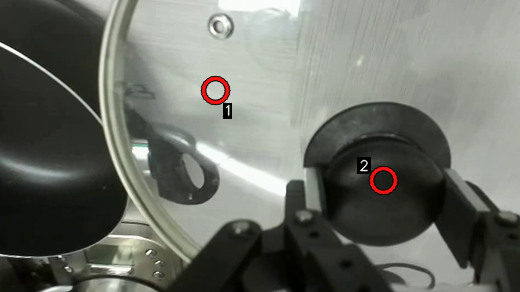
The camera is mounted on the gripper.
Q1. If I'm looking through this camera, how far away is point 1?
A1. 412 mm.

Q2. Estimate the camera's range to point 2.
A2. 150 mm.

